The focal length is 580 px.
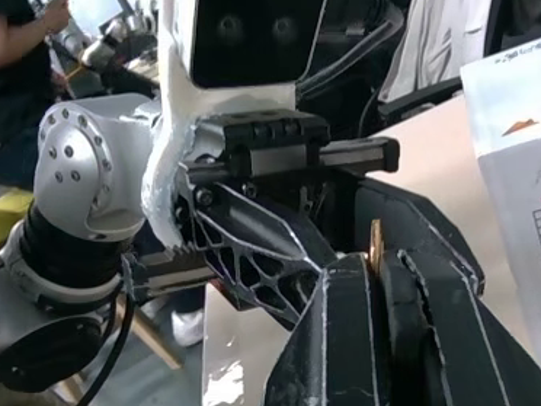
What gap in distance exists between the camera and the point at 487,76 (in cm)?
30.7

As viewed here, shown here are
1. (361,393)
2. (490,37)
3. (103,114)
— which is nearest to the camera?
(361,393)

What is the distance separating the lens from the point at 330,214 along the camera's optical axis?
0.585 feet

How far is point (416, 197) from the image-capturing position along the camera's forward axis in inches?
6.01

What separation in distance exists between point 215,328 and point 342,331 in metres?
0.434

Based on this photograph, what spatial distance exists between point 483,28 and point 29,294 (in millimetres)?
1089

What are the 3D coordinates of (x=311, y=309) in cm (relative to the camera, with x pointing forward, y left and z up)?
(7.3, -0.5, -1.4)

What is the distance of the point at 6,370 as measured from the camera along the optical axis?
1.084ft

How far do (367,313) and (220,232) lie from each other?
0.091 meters

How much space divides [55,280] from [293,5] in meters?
0.221

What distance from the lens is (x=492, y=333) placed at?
0.066m

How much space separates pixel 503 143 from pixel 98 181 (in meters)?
0.180

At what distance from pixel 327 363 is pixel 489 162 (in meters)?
0.197

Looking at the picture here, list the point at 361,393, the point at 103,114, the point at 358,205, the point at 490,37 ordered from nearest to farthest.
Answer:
the point at 361,393, the point at 358,205, the point at 103,114, the point at 490,37

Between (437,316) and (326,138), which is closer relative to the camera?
(437,316)

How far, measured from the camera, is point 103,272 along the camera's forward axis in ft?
1.088

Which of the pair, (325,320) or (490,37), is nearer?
(325,320)

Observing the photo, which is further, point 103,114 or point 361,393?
point 103,114

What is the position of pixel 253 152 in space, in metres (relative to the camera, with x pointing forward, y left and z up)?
(0.169, 0.004, 0.015)

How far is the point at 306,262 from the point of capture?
0.119m

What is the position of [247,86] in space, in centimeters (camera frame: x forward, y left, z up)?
(18.8, 0.7, 3.7)

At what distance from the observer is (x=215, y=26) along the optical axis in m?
0.169

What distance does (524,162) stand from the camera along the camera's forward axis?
0.759 feet
